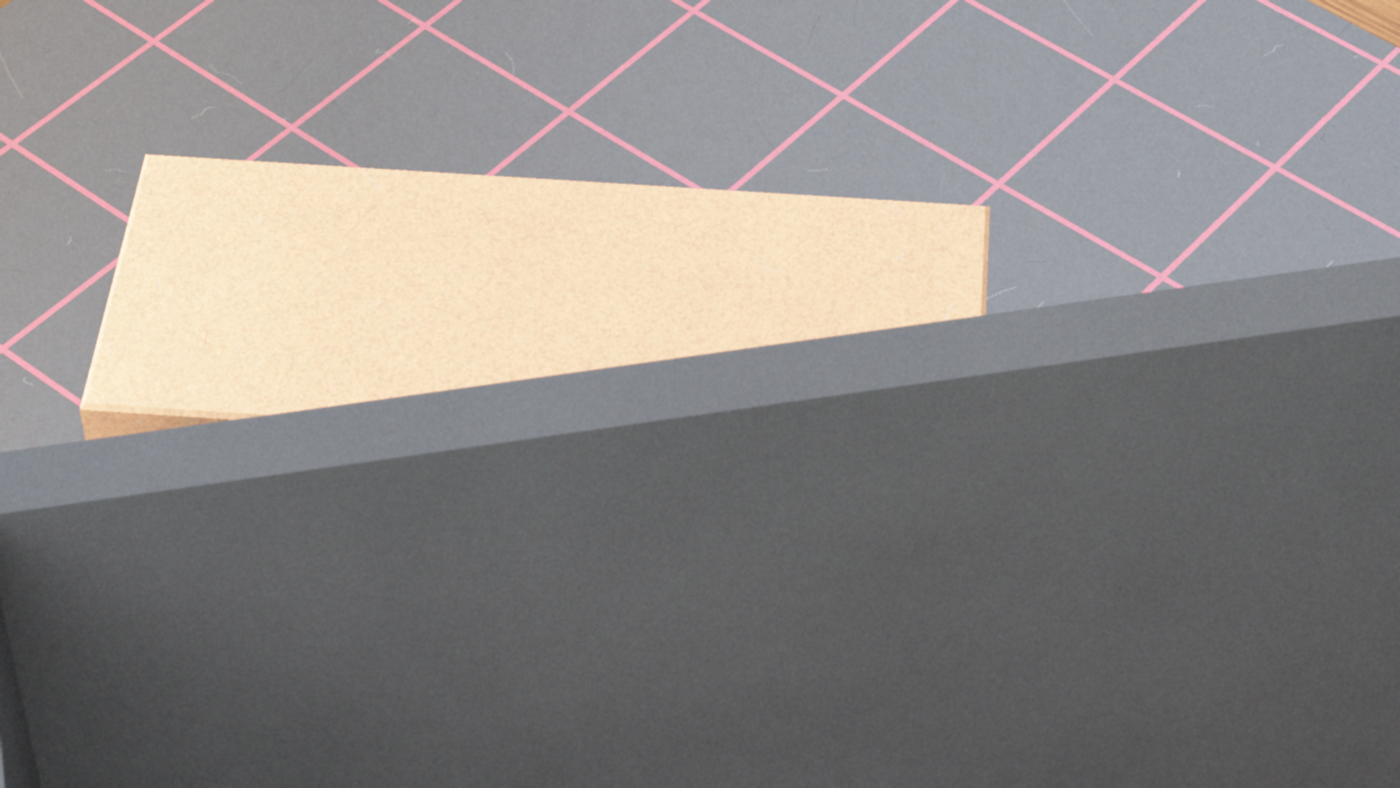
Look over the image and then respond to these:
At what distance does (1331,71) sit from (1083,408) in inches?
14.35

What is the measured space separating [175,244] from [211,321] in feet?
0.062

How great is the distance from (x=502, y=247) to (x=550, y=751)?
171 mm

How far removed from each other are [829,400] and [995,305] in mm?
314

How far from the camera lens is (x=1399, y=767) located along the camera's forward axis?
49.3cm

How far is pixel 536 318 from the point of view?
0.598 meters

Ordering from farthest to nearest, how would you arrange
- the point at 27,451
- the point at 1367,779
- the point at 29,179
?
the point at 29,179
the point at 1367,779
the point at 27,451

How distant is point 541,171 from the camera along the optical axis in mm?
749

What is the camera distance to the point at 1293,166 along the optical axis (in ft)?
2.465

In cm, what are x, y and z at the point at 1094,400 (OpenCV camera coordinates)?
(4.6, 0.1, 42.3)

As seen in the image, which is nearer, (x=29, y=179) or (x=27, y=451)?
(x=27, y=451)

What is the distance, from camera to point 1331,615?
18.26 inches

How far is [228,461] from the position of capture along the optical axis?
0.406 metres

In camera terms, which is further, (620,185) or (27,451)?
(620,185)

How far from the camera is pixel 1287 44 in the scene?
0.776 metres

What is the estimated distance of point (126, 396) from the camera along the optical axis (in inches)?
23.07

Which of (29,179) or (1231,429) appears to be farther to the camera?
(29,179)

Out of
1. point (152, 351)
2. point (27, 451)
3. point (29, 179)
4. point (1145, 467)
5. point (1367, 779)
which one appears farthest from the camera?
point (29, 179)

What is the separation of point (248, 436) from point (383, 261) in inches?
7.85

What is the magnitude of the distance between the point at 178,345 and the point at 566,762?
0.163 m

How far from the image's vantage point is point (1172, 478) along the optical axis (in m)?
0.437

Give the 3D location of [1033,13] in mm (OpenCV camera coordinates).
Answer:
(71, -81, 782)

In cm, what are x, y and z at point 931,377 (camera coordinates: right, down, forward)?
(2.6, -0.2, 41.5)
